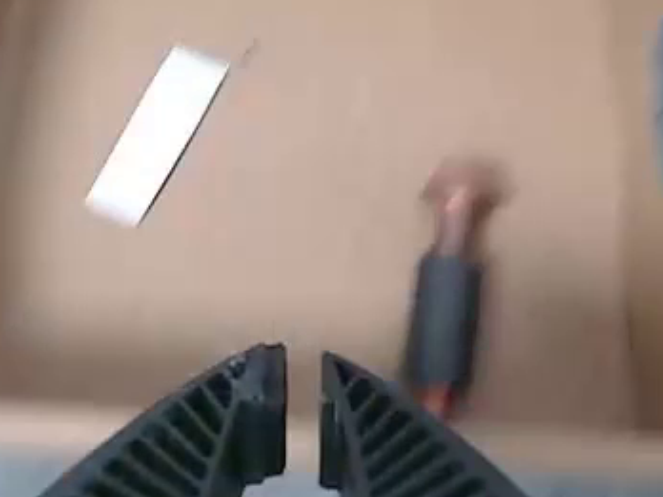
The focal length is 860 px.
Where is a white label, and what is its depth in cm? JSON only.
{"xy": [160, 136], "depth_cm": 24.3}
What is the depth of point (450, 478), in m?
0.103
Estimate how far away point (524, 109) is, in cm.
24.7
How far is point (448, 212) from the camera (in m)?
0.235
